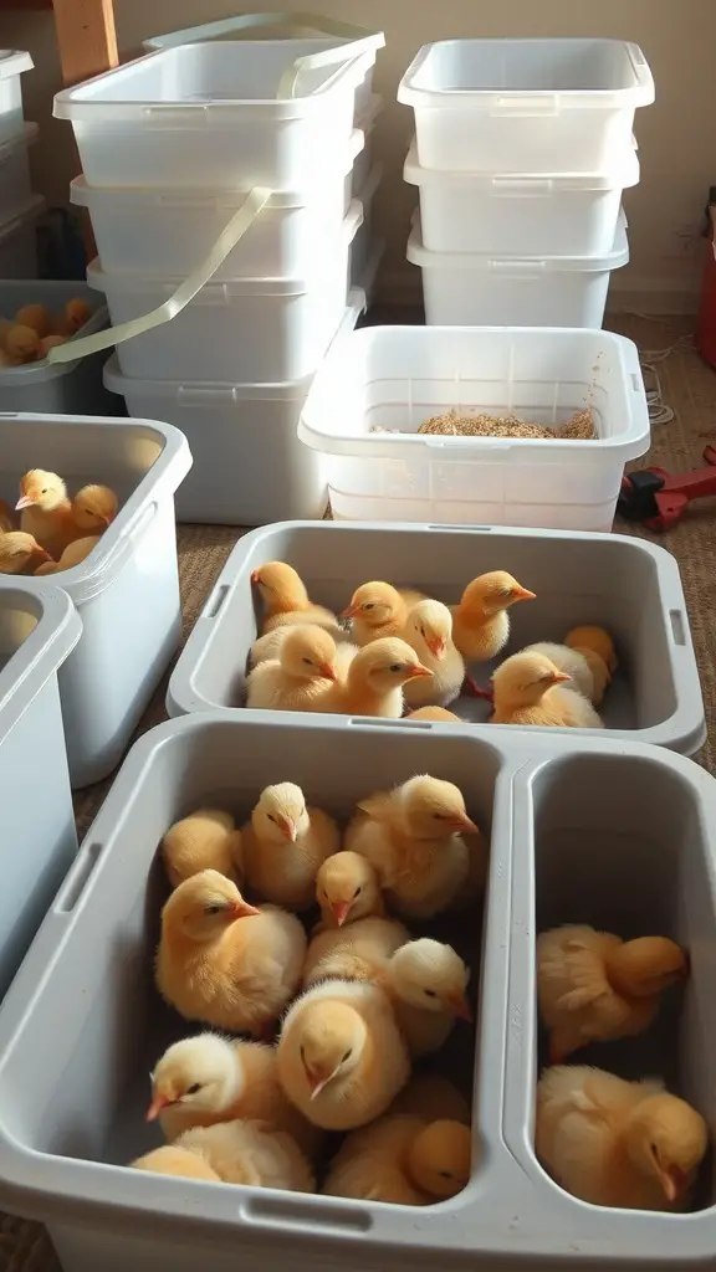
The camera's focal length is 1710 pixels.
viewer distance to the fluffy yellow chick seen at <223, 1090>: 912 millimetres
